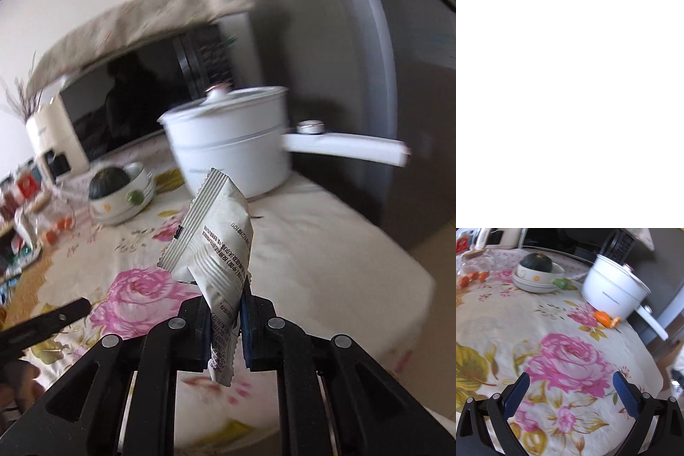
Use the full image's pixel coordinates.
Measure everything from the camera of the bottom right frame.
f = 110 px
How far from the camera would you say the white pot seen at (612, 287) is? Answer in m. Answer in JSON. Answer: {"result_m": 0.273}
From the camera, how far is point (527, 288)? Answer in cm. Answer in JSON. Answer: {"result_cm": 26.1}
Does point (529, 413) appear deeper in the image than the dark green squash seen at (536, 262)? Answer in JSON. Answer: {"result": false}
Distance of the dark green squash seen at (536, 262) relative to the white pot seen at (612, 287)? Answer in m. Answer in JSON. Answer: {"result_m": 0.228}
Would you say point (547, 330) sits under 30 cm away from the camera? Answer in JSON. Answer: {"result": true}
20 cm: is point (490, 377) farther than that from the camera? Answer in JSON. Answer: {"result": false}
